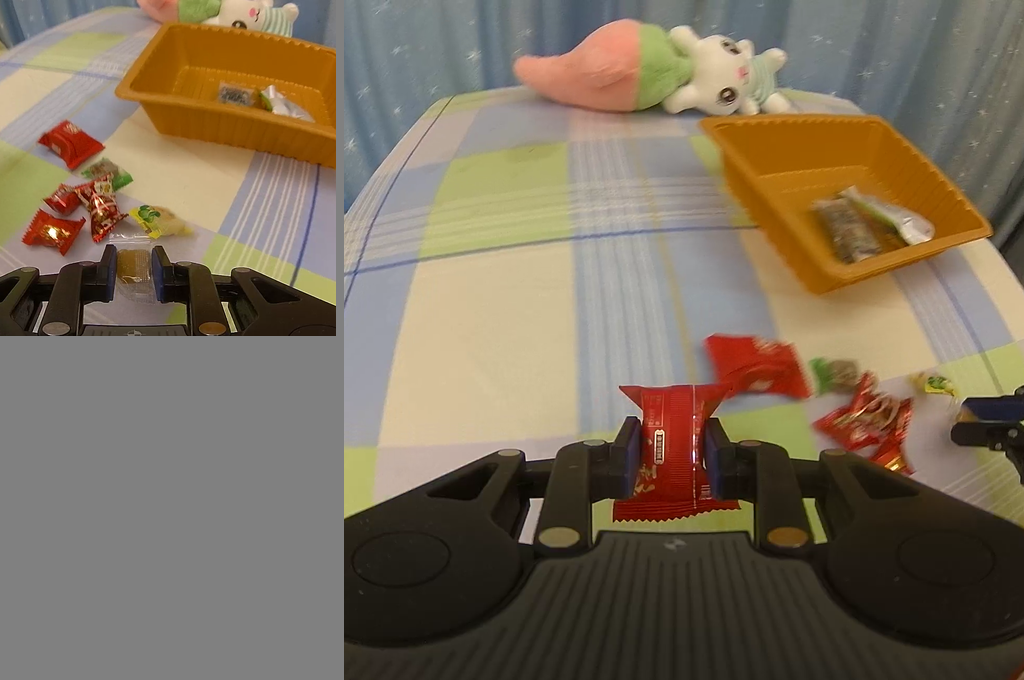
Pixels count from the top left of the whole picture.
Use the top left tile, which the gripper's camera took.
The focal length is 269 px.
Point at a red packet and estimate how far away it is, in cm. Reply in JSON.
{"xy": [71, 143], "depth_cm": 25.8}
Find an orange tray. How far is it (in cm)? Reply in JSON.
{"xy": [252, 131], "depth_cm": 22.5}
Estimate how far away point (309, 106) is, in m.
0.290
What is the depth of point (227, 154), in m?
0.255
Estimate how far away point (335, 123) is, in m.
0.256
